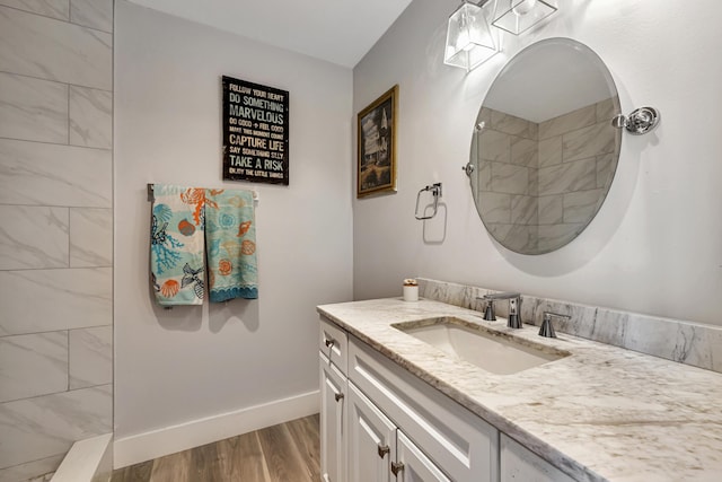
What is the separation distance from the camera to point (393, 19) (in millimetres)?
1744

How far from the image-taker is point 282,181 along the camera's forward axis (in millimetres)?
1994

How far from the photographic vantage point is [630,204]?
799 mm

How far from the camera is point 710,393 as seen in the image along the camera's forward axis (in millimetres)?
547

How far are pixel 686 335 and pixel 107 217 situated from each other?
7.46ft

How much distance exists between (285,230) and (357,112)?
101cm

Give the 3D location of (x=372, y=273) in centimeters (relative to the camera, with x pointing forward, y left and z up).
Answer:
(201, -8, -22)

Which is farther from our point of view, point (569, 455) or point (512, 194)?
point (512, 194)

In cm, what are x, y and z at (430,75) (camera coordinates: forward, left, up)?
(149, -35, 83)

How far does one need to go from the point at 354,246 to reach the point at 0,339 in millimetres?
1881

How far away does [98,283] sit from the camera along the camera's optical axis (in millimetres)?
1553

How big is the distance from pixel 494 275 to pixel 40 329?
6.94 ft

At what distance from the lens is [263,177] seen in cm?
193

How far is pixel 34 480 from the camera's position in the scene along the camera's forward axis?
142 cm

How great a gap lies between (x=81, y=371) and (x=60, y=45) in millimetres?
1636

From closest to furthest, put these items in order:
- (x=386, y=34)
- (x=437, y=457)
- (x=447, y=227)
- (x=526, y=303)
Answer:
(x=437, y=457) → (x=526, y=303) → (x=447, y=227) → (x=386, y=34)

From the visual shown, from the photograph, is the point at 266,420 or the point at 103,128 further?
the point at 266,420

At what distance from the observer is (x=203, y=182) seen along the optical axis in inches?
70.3

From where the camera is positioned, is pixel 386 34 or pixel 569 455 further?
pixel 386 34

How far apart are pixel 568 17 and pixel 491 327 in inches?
39.4

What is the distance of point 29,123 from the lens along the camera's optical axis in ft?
4.68

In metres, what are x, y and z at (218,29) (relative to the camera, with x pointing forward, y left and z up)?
(1.82, 0.87, 1.28)

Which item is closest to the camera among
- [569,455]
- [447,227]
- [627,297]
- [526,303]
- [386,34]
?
[569,455]
